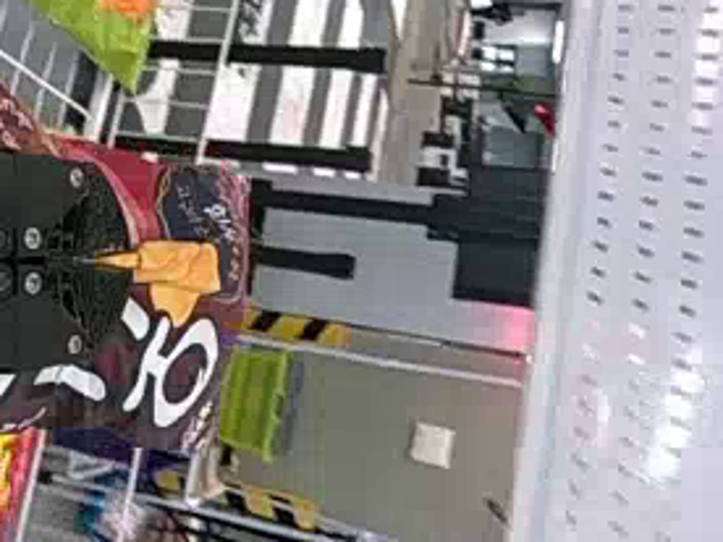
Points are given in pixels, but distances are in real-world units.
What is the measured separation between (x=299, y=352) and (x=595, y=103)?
65.23 inches

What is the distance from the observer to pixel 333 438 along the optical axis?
2031mm

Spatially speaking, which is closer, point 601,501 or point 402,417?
point 601,501

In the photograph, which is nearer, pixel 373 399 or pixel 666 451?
pixel 666 451

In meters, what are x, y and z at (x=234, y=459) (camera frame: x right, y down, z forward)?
(-0.422, 0.621, 1.861)

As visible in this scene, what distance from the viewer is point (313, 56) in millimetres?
1668

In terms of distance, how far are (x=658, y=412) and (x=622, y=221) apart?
11.4 cm

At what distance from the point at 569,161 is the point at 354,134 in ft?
15.840

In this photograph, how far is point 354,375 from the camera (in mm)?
2060

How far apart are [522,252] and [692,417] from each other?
1023 millimetres

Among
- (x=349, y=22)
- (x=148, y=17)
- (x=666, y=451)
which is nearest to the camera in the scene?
(x=666, y=451)

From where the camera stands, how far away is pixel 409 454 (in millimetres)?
1981

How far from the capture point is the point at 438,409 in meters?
1.993

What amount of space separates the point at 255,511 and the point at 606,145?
6.496 ft

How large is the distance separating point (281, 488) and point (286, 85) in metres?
2.245

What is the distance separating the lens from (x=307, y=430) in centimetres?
205.0

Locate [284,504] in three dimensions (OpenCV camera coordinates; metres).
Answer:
(-0.272, 0.807, 1.972)

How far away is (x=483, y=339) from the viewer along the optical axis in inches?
79.25

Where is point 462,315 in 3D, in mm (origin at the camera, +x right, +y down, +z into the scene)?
(349, 155, 2036)

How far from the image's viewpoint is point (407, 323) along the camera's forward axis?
2.064 metres

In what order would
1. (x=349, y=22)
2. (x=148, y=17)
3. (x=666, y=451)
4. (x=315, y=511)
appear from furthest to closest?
(x=349, y=22), (x=315, y=511), (x=148, y=17), (x=666, y=451)

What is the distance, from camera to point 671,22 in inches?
14.65

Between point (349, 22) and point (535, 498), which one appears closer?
point (535, 498)
